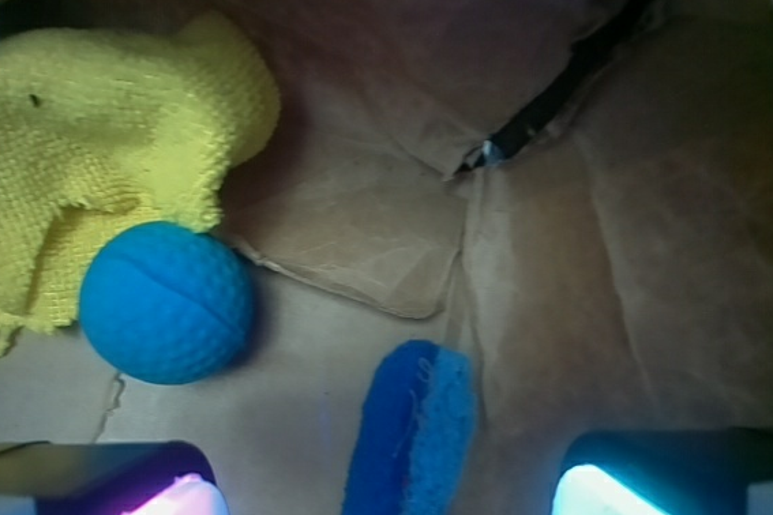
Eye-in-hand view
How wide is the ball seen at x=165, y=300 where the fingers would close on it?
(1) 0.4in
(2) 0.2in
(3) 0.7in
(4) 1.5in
(4)
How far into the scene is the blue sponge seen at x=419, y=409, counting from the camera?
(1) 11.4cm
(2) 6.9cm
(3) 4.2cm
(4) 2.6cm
(1)
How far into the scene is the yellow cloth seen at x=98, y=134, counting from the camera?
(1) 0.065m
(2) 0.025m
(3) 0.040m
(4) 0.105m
(4)
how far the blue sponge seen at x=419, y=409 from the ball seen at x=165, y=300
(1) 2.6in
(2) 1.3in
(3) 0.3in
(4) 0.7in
(1)
